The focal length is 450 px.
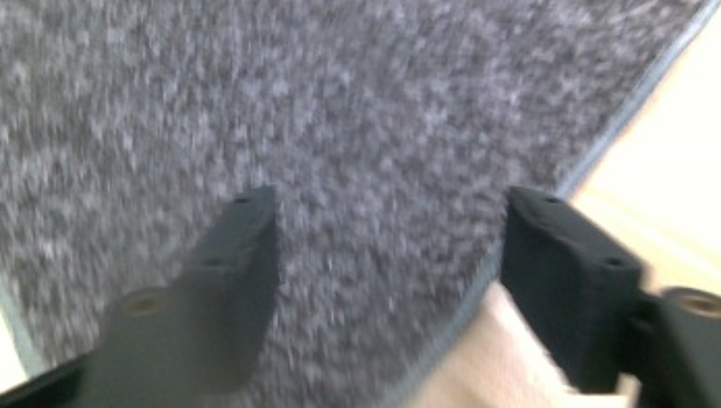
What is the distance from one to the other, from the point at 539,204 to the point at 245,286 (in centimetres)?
5.6

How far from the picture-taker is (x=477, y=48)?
0.147 metres

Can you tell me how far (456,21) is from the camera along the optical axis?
154 millimetres

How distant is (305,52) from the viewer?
0.476 ft

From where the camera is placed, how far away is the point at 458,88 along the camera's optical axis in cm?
13.8

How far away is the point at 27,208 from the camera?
0.408 ft

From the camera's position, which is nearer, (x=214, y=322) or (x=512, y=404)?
(x=214, y=322)

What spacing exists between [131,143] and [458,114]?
0.095 metres

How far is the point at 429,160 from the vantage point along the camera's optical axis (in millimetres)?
123

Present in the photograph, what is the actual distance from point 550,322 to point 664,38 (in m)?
0.122

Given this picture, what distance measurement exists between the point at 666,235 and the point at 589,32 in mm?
69

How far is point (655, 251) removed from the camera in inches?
4.80

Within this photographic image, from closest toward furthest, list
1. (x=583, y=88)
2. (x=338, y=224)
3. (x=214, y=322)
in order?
(x=214, y=322), (x=338, y=224), (x=583, y=88)

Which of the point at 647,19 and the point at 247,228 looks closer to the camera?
the point at 247,228

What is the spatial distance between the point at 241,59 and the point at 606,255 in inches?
4.72

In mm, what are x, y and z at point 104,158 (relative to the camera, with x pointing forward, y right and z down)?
(124, -72, -13)

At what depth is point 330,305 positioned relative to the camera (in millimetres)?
101

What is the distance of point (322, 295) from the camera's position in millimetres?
102

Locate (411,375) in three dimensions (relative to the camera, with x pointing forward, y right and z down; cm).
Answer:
(10.1, 1.1, 3.8)

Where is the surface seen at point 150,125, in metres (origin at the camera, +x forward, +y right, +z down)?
(0.130, -0.062, -0.023)

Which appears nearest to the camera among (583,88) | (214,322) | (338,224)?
(214,322)

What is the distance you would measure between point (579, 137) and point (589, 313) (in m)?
0.073

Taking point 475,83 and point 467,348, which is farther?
point 475,83
